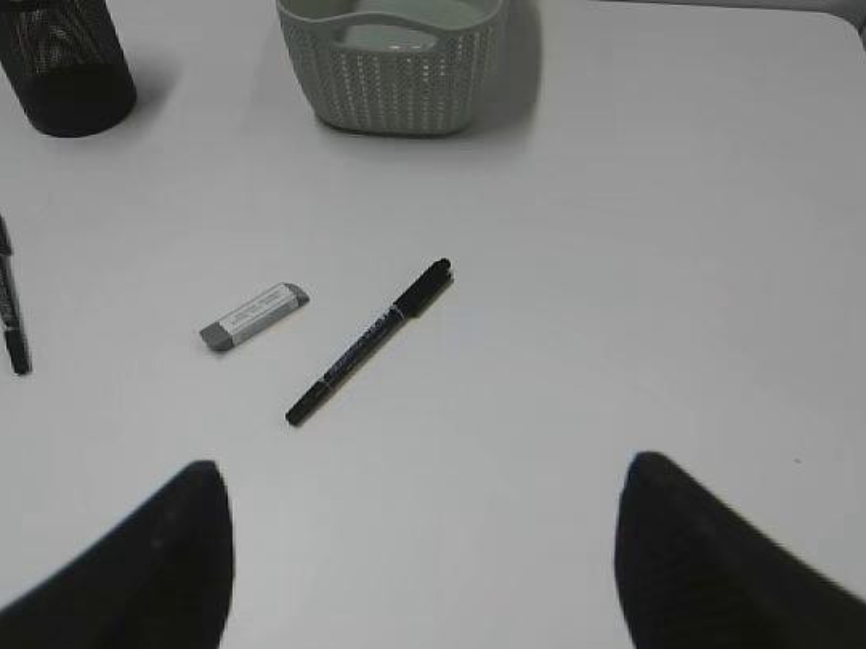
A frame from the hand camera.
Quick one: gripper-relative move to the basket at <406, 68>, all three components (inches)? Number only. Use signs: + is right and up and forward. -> (-0.2, 1.3, 16.7)
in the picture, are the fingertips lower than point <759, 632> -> no
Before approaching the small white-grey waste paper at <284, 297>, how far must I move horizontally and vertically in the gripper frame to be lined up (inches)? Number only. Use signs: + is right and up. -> (-3.0, -3.3)
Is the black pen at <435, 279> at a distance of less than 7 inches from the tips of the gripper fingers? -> no
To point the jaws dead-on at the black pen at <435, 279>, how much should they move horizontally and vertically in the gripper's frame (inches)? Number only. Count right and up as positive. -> (0.4, -3.0)
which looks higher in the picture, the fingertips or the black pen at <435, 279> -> the black pen at <435, 279>
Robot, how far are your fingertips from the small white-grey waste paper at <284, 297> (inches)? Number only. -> 13.6
